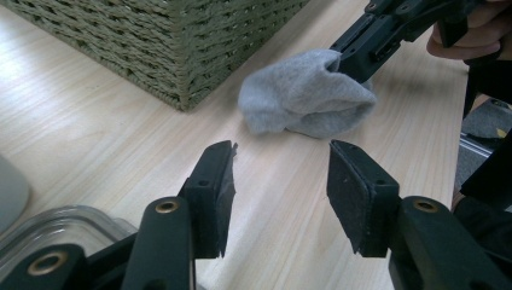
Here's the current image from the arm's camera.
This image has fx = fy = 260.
How wide is the grey sock at (300, 98), for grasping purposes?
A. 4.3 inches
B. 2.9 inches
B
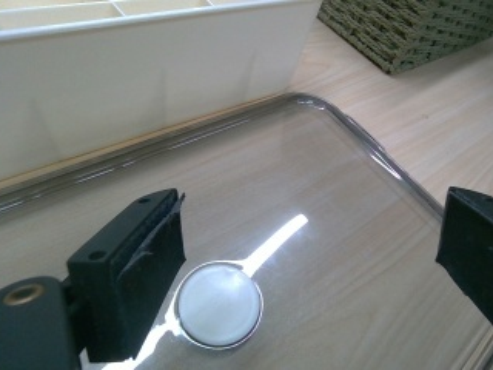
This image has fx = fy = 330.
How wide is the small round white disc at (217, 299), for grasping purposes?
A. 1.4 inches
B. 0.8 inches
A
